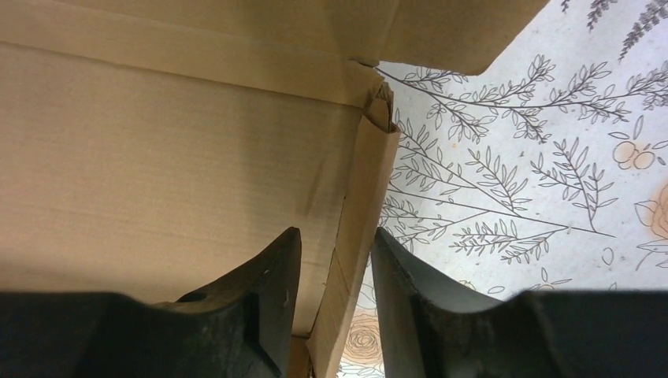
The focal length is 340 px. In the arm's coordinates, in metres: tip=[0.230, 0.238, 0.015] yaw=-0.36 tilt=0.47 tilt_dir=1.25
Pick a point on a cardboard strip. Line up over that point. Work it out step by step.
Cardboard strip: at (57, 27)
Where the gripper would land: (335, 229)
Offset right in the picture ≈ -0.096 m
Offset up in the picture ≈ 0.084 m
Picture right, in the arm's axes = (cos(yaw), sin(yaw)) = (cos(-0.36), sin(-0.36)) = (0.936, -0.352)
Picture up, in the arm's axes = (-sin(yaw), cos(yaw)) = (0.352, 0.936)
Move = offset right × picture right + offset up × picture up = -0.096 × (0.936, -0.352) + 0.084 × (0.352, 0.936) = (-0.060, 0.112) m
New position = tip + move = (0.230, 0.238) + (-0.060, 0.112) = (0.170, 0.350) m
Length of the move = √((-0.060)² + 0.112²) = 0.127 m
Lined up before the move (within 0.02 m)? 0.127 ≥ 0.02, so no
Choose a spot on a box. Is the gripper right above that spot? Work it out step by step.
Box: at (200, 133)
Where the gripper would land: (335, 229)
Offset right in the picture ≈ -0.056 m
Offset up in the picture ≈ 0.043 m
Picture right, in the arm's axes = (cos(yaw), sin(yaw)) = (cos(-0.36), sin(-0.36)) = (0.936, -0.352)
Picture up, in the arm's axes = (-sin(yaw), cos(yaw)) = (0.352, 0.936)
Move = offset right × picture right + offset up × picture up = -0.056 × (0.936, -0.352) + 0.043 × (0.352, 0.936) = (-0.037, 0.060) m
New position = tip + move = (0.230, 0.238) + (-0.037, 0.060) = (0.193, 0.298) m
Length of the move = √((-0.037)² + 0.060²) = 0.070 m
Lined up (within 0.02 m)? 0.070 ≥ 0.02, so no
